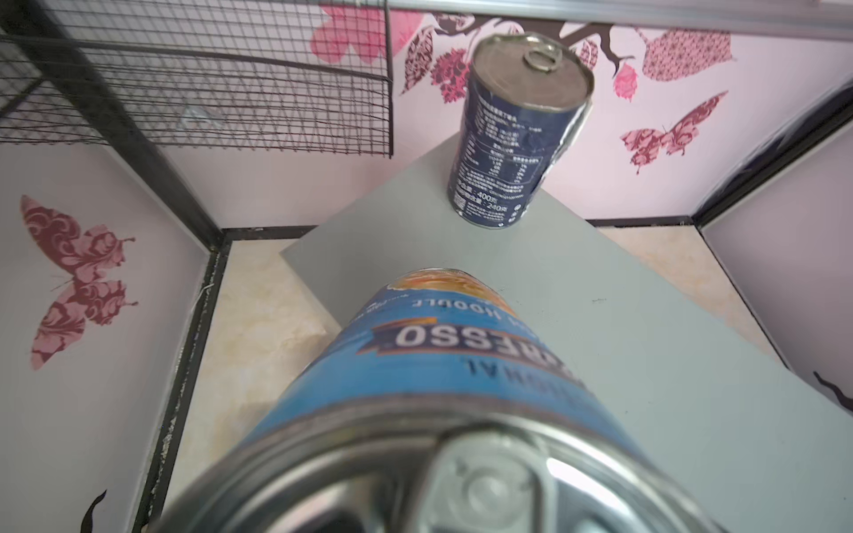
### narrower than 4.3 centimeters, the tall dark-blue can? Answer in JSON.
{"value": false}

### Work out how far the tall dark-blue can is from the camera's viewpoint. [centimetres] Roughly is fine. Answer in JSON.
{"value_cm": 16}

